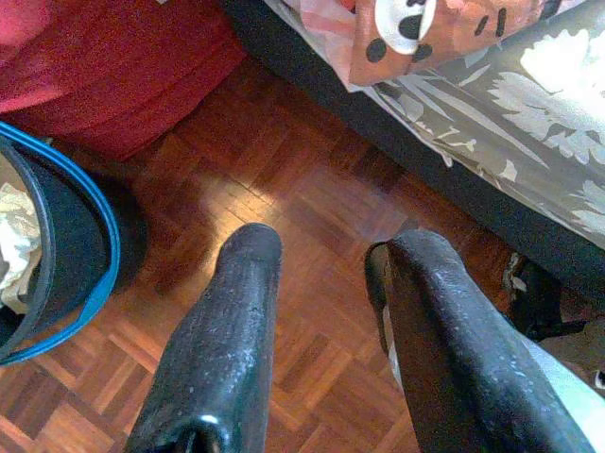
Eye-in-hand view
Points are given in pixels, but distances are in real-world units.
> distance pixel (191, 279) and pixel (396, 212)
378 mm
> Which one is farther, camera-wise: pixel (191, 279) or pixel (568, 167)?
pixel (191, 279)
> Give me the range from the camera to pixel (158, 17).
477 mm
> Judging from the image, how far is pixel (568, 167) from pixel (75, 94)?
528 mm
